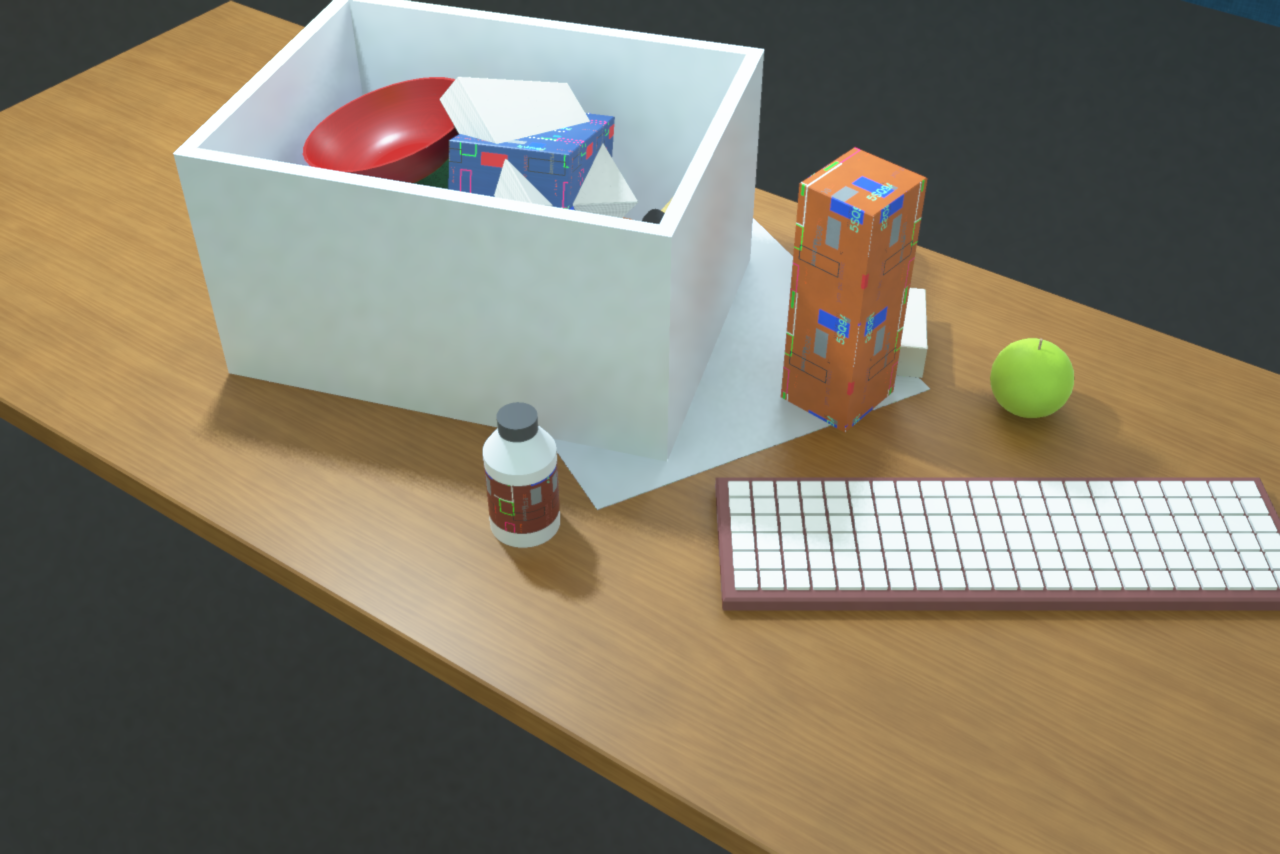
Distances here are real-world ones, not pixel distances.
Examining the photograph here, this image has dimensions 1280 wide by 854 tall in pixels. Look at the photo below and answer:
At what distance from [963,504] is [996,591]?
0.087 meters

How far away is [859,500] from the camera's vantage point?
108.8 centimetres

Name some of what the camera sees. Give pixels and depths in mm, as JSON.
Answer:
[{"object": "bowl", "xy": [386, 133], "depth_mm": 1244}, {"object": "keyboard", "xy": [997, 544], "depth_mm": 1054}]

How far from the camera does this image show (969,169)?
3.082 meters

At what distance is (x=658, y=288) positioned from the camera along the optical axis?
1032 millimetres

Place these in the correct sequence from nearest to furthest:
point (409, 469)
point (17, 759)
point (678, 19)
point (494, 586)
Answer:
point (494, 586) → point (409, 469) → point (17, 759) → point (678, 19)

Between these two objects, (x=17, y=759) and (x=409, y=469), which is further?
(x=17, y=759)

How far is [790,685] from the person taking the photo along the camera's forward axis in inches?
38.42

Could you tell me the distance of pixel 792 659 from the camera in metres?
0.993

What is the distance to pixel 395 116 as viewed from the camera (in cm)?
124.6

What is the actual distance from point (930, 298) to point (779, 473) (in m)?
0.287

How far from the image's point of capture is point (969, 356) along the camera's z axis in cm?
124.9

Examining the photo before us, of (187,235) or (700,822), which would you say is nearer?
(700,822)

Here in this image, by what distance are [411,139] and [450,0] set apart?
2.642 metres

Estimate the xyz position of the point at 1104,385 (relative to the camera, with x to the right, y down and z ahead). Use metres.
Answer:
(0.405, -0.036, 1.219)

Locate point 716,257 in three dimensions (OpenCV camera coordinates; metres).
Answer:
(0.065, -0.143, 1.184)

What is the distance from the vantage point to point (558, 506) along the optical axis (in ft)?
3.533

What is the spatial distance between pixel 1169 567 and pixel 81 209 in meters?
1.087
